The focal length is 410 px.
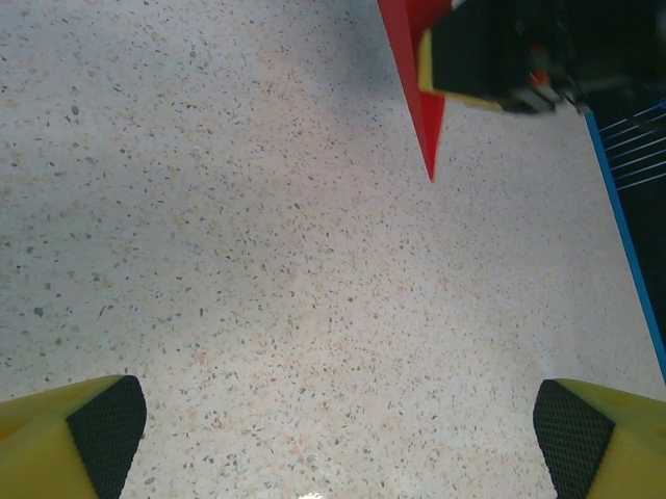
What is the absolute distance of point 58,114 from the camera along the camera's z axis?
205 millimetres

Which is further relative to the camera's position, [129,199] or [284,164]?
[284,164]

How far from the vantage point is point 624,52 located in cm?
18.0

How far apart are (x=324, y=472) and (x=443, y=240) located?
0.213m

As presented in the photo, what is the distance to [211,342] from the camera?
220 millimetres

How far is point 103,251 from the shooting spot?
0.660 ft

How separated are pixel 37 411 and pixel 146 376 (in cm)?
13.6

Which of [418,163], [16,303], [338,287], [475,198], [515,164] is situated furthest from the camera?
[515,164]

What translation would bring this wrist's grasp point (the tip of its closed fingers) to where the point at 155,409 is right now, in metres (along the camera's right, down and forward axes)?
(-0.088, 0.044, 0.104)

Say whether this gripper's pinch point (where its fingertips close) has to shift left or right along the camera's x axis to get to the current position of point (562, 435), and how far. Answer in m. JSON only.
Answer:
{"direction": "right", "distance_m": 0.046}

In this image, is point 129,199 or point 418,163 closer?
point 129,199

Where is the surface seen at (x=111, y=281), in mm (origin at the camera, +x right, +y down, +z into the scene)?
(-110, 16, 200)

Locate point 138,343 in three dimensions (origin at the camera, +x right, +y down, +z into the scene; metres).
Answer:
(-0.096, 0.047, 0.200)

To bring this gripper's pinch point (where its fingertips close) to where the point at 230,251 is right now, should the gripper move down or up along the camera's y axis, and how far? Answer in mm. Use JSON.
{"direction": "up", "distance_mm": 33}

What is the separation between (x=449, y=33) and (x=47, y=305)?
24.8cm

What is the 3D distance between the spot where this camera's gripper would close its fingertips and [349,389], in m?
0.180

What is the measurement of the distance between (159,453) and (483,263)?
31.0cm

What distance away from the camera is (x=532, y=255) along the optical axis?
445mm

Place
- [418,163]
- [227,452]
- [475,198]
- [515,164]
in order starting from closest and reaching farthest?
1. [227,452]
2. [418,163]
3. [475,198]
4. [515,164]

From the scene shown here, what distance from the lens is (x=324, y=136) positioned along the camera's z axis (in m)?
0.309

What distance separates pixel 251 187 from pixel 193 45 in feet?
0.333

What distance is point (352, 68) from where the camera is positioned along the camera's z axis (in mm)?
350

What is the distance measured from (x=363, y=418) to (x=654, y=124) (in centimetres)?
70.7

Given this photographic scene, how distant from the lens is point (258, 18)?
11.86 inches

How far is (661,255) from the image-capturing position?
2.087 ft

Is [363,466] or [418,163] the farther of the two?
[418,163]

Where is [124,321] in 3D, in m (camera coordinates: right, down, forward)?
(-0.103, 0.036, 0.199)
